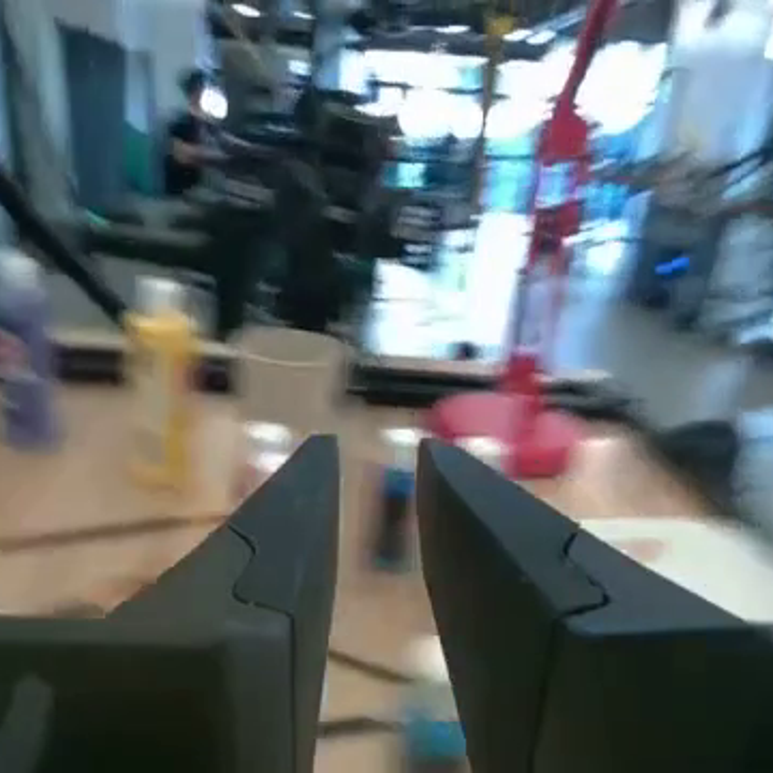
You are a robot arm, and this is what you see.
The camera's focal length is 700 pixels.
(1) If the yellow bottle at [164, 342] were pushed sideways toward the image's middle, would it go left or right?
Solution: right
(2) Would the test x > width / 2 evaluate to true for the yellow bottle at [164, 342]?
Solution: no
